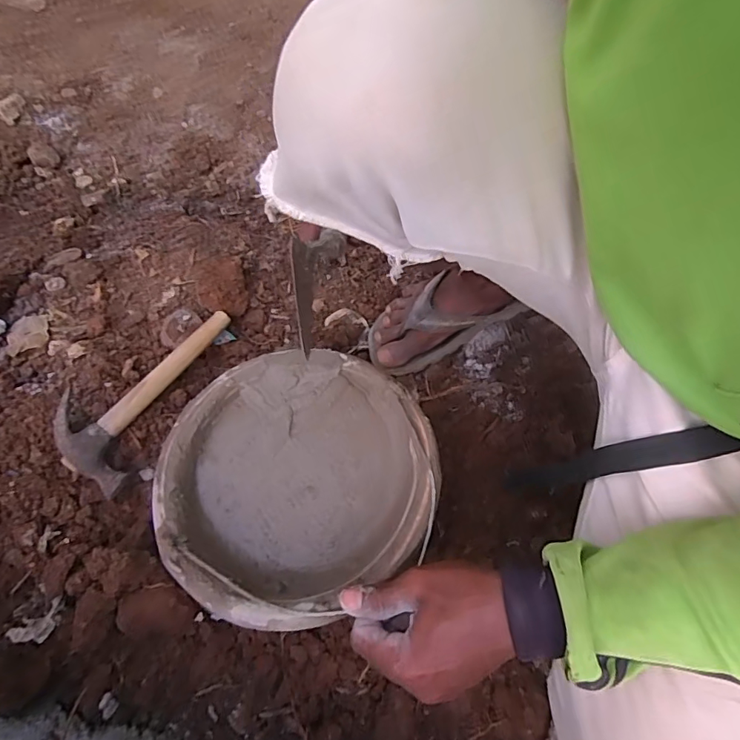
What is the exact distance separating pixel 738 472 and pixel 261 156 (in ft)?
3.15

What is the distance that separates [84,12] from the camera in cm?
112.6

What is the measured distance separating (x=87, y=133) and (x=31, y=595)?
0.91 meters

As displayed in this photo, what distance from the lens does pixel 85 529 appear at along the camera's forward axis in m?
0.53

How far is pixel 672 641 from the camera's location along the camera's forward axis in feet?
0.95

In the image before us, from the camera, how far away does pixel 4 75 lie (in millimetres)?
1052

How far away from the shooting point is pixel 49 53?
42.77 inches

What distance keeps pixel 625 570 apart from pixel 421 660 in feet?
0.47

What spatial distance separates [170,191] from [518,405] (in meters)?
0.74

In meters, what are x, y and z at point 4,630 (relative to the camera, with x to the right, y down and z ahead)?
(-0.428, 0.305, 0.568)

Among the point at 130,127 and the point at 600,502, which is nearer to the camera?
the point at 600,502

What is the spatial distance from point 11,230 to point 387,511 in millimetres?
842

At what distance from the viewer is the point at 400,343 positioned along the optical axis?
658mm

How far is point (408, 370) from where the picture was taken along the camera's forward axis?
67.0cm

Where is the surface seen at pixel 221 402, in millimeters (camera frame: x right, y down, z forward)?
(-150, 33, 490)

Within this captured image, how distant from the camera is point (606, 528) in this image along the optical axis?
0.39m

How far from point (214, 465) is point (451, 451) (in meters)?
0.30

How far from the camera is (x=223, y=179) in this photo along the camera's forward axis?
965mm

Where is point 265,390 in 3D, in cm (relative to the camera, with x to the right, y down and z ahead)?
(-10.6, 2.1, 49.5)

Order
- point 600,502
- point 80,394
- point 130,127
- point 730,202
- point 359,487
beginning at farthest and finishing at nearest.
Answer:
1. point 130,127
2. point 80,394
3. point 359,487
4. point 600,502
5. point 730,202

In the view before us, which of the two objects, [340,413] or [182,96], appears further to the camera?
[182,96]

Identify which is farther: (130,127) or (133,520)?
(130,127)

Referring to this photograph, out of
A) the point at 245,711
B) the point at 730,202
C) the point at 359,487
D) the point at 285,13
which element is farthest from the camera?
the point at 285,13
